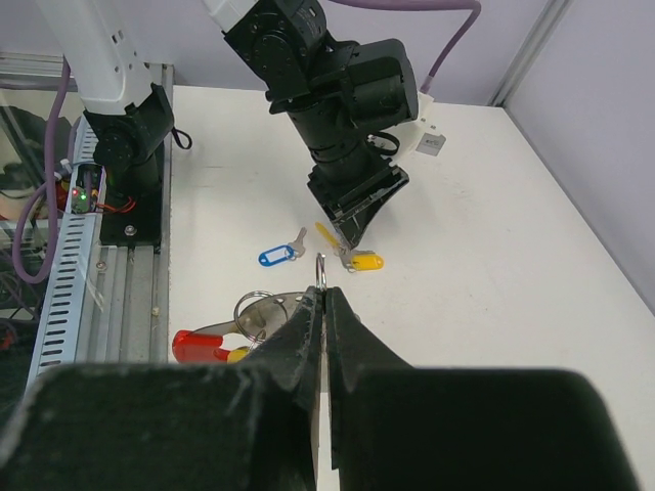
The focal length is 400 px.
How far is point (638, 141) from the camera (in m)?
0.647
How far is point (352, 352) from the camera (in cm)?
8.6
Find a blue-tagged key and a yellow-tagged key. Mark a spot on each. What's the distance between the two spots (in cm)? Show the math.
Blue-tagged key: at (280, 255), depth ≈ 52.7 cm
Yellow-tagged key: at (362, 261), depth ≈ 54.4 cm
Gap in the image plane ≈ 11.0 cm
Depth gap = 54.4 - 52.7 = 1.7 cm
Straight-line distance = sqrt(gap in the image plane^2 + depth gap^2) = sqrt(11.0^2 + 1.7^2) = 11.1 cm
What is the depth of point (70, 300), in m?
0.435
